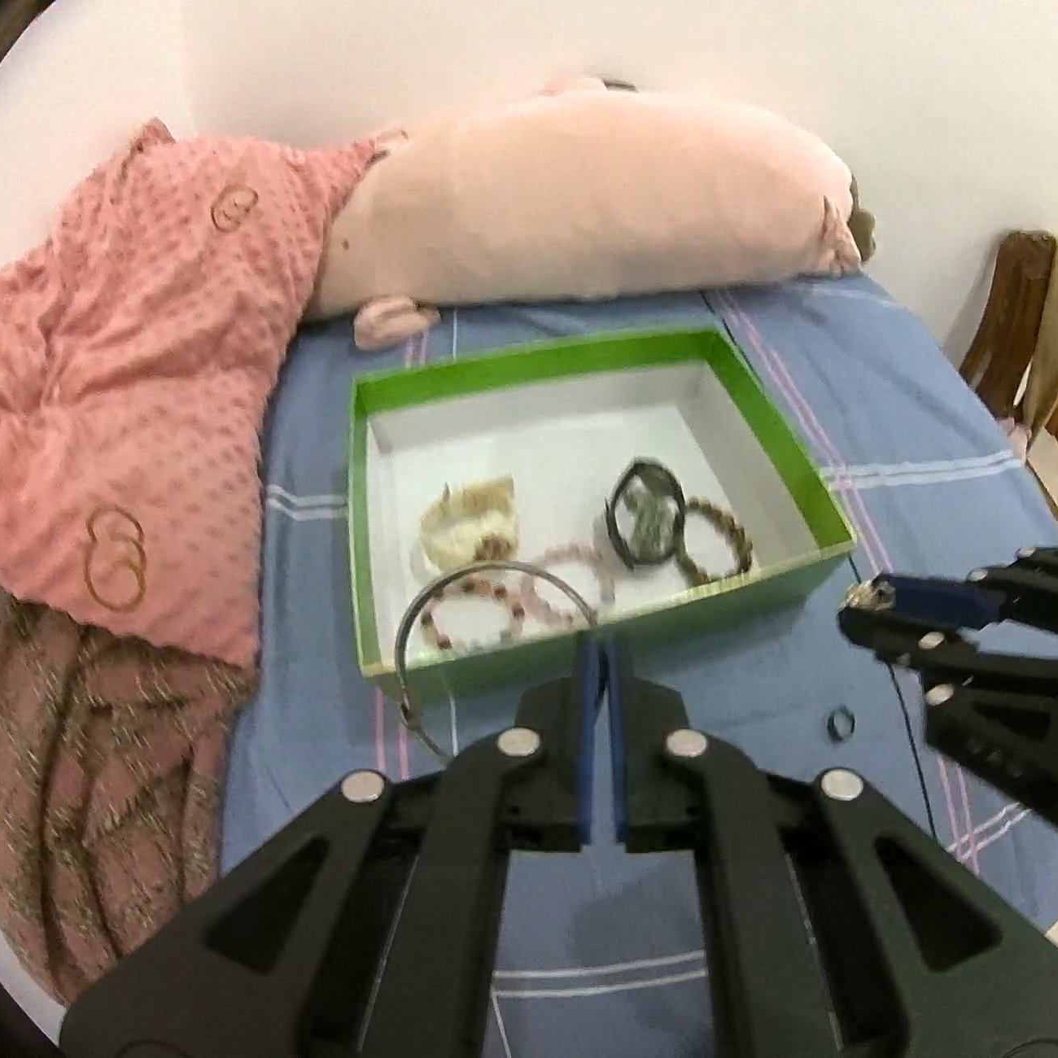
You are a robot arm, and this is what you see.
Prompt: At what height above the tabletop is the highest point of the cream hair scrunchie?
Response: Its top is 41 mm up.

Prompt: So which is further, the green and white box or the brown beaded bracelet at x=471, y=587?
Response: The green and white box is further away.

